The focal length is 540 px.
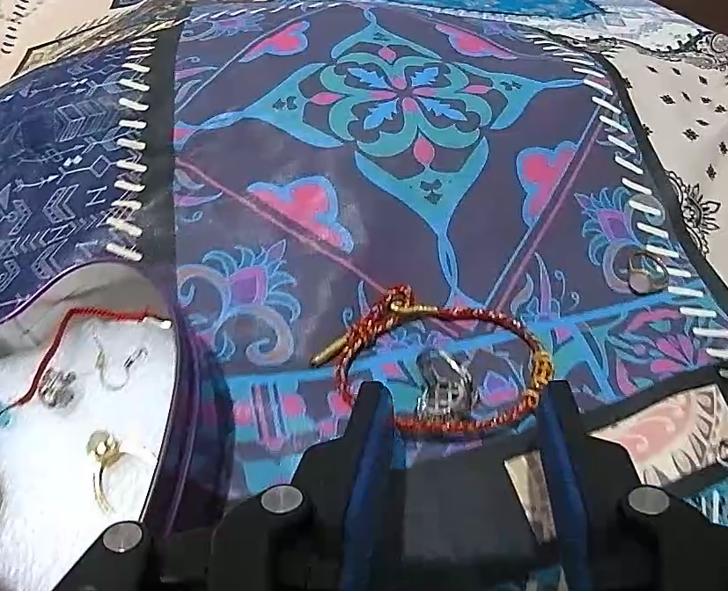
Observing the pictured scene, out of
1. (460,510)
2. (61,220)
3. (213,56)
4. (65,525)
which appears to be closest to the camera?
(65,525)

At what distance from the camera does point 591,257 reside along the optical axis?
18.7cm

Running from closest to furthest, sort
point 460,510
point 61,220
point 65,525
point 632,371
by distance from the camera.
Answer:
1. point 65,525
2. point 460,510
3. point 632,371
4. point 61,220

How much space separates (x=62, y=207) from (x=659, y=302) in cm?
22.9

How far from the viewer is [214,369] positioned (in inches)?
6.21

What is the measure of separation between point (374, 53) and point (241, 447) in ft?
0.55

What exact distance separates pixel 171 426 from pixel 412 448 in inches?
2.65

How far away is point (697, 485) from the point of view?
0.434ft

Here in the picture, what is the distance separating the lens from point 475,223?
0.18 metres

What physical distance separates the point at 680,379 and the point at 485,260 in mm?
79

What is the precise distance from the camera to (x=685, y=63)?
252 mm

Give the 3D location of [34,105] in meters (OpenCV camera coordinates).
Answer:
(-0.151, -0.079, 0.198)

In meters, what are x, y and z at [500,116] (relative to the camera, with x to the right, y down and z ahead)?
(0.052, -0.070, 0.197)

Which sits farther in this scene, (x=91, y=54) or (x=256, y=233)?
(x=91, y=54)

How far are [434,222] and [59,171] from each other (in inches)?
5.95

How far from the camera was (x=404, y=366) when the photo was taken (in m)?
0.16

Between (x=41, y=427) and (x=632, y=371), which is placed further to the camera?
(x=632, y=371)

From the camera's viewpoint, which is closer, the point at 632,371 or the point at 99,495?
the point at 99,495

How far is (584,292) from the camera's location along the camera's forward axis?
0.597 ft

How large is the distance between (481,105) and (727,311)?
12.6 centimetres

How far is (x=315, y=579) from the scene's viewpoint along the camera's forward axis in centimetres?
7.0

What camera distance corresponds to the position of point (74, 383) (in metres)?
0.13

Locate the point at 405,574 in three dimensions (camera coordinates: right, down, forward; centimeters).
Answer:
(0.8, 7.1, 12.5)
